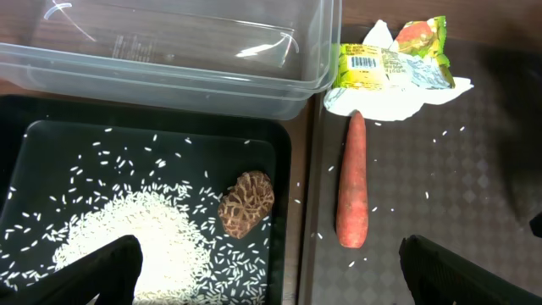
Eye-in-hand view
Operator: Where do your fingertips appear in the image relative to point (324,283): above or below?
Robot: above
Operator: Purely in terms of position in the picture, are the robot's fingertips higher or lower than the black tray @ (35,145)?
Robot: lower
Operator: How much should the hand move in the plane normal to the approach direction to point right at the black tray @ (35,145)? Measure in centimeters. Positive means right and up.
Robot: (-23.2, -3.8)
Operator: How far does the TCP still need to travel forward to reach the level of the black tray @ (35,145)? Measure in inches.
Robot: 6.7
